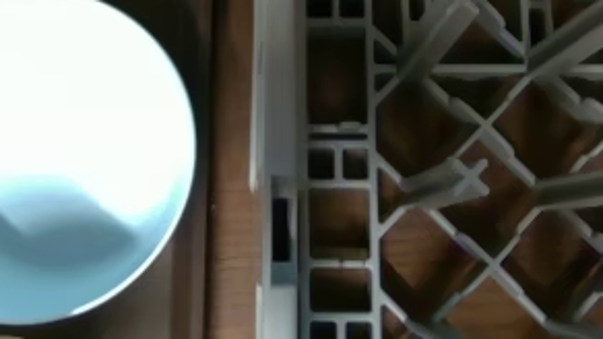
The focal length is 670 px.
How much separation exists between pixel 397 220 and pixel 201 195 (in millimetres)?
81

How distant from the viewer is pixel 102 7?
0.238 meters

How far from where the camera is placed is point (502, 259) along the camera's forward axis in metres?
0.274

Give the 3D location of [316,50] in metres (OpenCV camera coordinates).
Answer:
(0.006, -0.050, 0.281)

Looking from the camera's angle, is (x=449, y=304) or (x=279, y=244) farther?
(x=449, y=304)

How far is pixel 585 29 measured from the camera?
23.7 cm

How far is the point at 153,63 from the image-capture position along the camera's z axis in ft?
0.805

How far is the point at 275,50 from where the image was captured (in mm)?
186

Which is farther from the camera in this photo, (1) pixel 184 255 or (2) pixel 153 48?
(1) pixel 184 255

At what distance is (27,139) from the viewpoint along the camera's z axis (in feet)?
0.901

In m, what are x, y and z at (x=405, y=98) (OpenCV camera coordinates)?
(0.043, -0.030, 0.281)

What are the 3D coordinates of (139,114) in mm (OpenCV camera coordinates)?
(-67, -23, 273)

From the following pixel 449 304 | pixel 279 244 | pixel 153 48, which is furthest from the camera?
pixel 449 304

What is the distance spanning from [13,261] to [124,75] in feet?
0.284

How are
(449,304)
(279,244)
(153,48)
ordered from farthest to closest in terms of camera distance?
(449,304) > (153,48) > (279,244)

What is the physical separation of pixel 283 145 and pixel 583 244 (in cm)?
15.6

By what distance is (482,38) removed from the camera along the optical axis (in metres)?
0.282

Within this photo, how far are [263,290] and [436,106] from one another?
132mm

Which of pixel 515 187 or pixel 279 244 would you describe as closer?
pixel 279 244

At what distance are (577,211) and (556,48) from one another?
67 mm

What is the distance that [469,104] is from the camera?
0.282 m

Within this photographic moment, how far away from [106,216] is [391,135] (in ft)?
0.400

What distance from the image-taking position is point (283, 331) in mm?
184
